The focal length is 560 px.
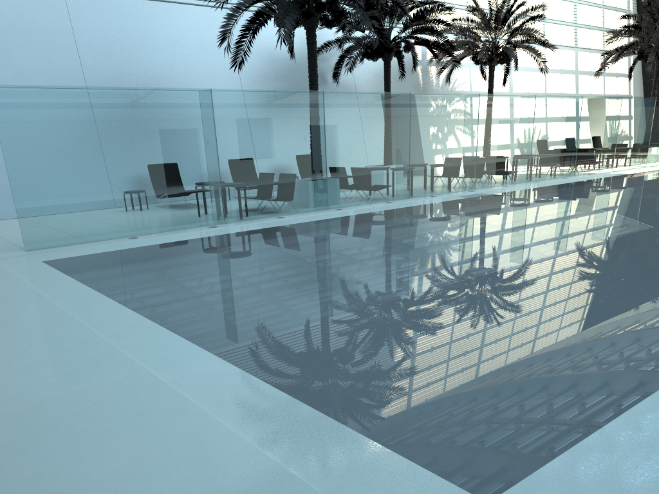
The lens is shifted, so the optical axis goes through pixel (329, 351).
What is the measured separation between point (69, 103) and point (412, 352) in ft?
27.5

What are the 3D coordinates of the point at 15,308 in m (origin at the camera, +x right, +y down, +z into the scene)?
(-3.49, -0.48, 6.24)

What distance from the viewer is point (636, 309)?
543cm

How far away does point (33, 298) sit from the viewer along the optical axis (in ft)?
21.7

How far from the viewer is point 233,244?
32.4ft

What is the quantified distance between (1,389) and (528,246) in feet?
23.8

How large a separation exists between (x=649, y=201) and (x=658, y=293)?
28.2 feet

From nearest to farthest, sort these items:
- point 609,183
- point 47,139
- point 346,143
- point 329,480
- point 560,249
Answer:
point 329,480
point 560,249
point 47,139
point 346,143
point 609,183

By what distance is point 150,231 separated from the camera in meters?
11.1

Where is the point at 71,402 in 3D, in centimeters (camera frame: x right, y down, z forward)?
(-177, 35, 385)

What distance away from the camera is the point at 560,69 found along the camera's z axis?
29569 millimetres

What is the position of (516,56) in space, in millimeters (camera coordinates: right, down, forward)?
(6906, -10882, 20726)

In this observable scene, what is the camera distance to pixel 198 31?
17549 mm

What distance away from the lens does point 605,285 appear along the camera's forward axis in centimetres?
626

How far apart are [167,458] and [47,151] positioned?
861 cm

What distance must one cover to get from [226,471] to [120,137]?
364 inches

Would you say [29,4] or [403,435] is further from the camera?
[29,4]

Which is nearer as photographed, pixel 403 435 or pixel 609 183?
pixel 403 435

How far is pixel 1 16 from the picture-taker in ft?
47.2

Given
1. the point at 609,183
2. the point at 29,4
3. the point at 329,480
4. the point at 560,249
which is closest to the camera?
the point at 329,480

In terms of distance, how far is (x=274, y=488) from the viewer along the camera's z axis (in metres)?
2.79

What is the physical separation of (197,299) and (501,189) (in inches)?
518
